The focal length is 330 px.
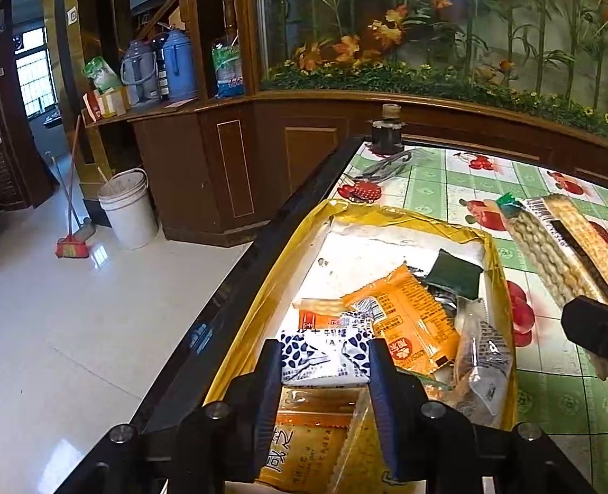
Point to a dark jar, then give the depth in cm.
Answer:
[387, 131], 55.3 cm

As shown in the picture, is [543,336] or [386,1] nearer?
[543,336]

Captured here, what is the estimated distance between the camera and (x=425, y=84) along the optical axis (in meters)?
1.114

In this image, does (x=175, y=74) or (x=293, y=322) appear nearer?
(x=293, y=322)

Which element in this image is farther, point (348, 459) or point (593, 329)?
point (348, 459)

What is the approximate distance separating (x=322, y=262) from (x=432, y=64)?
1.158 m

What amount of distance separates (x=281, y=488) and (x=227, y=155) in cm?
140.9

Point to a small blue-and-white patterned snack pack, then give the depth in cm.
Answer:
(323, 360), 10.9 cm

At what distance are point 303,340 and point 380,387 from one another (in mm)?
36

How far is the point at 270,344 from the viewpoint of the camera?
11.2cm

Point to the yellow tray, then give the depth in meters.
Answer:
[245, 341], 0.213 meters

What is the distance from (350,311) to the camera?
223 millimetres

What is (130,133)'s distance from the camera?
1.693m

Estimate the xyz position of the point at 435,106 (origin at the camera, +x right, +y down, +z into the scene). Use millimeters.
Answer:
(493, -542, 1090)

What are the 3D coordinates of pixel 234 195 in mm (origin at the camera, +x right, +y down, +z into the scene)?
(-334, -247, 1530)

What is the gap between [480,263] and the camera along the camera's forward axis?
0.996 feet

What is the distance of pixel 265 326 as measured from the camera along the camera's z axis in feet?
0.798

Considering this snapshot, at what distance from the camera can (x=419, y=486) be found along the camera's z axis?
13.4cm

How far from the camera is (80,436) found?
0.830m

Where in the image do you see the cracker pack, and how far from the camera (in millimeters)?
[567, 251], 98 millimeters

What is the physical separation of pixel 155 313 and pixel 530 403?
1.414 metres
